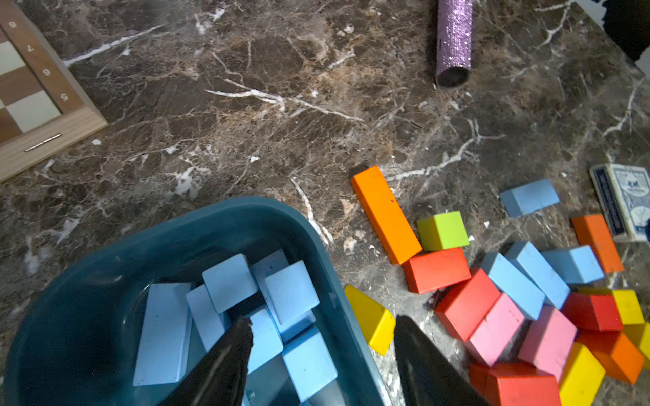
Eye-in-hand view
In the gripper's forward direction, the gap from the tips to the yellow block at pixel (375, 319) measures 6 cm.
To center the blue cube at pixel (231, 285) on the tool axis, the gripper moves 6 cm to the left and 4 cm down.
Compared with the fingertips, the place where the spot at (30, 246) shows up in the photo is higher.
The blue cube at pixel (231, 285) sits 9 cm from the gripper's fingertips.
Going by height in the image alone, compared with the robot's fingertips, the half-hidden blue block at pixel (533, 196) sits higher.
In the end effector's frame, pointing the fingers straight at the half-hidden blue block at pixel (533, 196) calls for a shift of 24 cm to the right and 3 cm down.
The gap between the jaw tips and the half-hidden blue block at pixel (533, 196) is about 30 cm.
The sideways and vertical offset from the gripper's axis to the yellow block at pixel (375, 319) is 4 cm to the right and 7 cm down.
